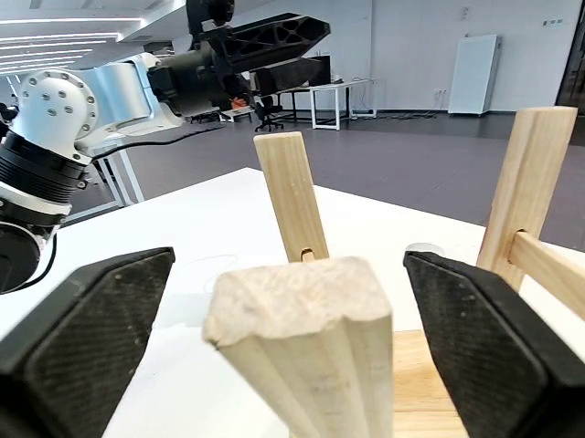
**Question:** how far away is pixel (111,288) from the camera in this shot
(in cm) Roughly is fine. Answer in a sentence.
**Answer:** It's roughly 7 centimeters from the lens.

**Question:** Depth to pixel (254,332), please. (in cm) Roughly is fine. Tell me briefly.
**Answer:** 6 centimeters or so.

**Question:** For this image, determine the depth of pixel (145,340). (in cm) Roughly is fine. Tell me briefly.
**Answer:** Depth: 9 centimeters.

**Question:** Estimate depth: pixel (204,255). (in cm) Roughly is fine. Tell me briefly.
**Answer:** Around 48 centimeters.

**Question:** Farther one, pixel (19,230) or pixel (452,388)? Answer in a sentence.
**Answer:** The more distant is pixel (19,230).

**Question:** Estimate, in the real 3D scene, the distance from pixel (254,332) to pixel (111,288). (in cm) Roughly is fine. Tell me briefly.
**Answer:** Best guess: 4 centimeters.

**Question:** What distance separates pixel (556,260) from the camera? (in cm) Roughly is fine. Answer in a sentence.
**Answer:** I'd estimate 14 centimeters.

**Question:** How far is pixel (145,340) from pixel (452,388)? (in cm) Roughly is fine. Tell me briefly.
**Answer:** About 9 centimeters apart.

